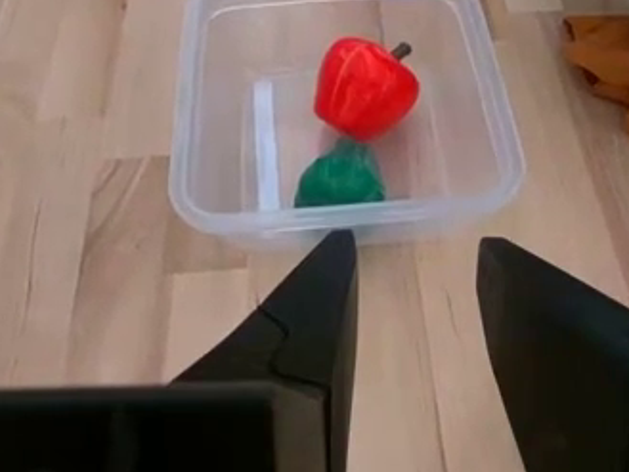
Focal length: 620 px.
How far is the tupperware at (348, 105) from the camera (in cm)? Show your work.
True size ≈ 16.7 cm
Endpoints: (175, 111), (508, 100)
Size in pixels = √((508 − 175)² + (111 − 100)²) = 333 px
Depth = focal length × true size ÷ size in pixels = 620 × 16.7 ÷ 333 = 31.1 cm
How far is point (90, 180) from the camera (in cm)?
37.1
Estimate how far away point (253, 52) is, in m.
0.402
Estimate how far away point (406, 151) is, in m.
0.382
